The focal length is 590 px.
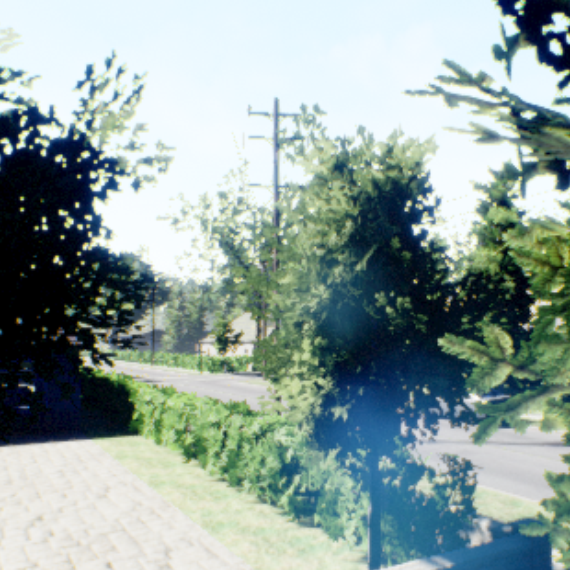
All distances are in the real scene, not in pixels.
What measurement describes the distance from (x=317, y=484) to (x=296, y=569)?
1.82 metres

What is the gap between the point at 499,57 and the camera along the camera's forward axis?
3818 millimetres

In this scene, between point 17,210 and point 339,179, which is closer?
point 17,210

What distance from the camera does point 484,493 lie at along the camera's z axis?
40.6ft

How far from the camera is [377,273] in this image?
284 inches

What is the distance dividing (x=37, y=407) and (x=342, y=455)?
429 cm

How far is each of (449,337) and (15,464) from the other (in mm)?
17098

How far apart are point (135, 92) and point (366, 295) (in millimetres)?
3354

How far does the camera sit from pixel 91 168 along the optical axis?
5.99m

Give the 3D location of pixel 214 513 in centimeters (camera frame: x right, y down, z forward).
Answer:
(-144, 472, 1179)

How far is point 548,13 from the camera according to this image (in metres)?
3.25

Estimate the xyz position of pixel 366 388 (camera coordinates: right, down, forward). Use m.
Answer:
(1.04, 1.31, 7.19)

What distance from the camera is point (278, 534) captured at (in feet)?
34.0

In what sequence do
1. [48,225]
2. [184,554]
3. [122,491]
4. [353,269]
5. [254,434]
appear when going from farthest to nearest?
[122,491] → [254,434] → [184,554] → [353,269] → [48,225]

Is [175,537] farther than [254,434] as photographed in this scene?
No

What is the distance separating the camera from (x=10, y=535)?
10789 mm

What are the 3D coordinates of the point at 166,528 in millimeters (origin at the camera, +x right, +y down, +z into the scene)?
(-2222, 4627, 10912)

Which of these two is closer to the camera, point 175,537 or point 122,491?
point 175,537

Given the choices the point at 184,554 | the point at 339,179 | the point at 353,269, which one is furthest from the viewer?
the point at 184,554

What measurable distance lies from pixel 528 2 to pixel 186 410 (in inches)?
592

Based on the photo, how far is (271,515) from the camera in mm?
11539

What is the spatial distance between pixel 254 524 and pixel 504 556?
5.28m

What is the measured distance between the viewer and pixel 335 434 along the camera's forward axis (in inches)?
298
